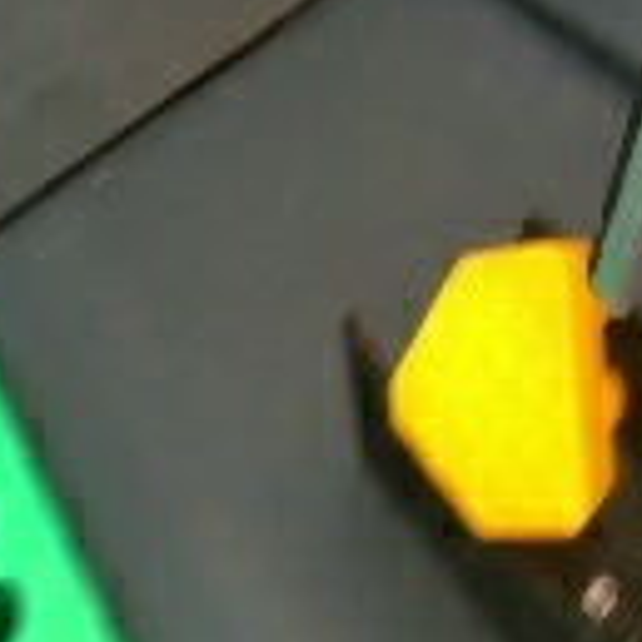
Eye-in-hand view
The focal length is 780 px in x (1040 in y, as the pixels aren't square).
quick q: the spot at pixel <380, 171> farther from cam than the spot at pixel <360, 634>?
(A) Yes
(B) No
(A) Yes
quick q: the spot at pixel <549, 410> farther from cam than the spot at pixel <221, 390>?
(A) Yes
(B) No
(B) No
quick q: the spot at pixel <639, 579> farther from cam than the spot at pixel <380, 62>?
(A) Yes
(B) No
(B) No
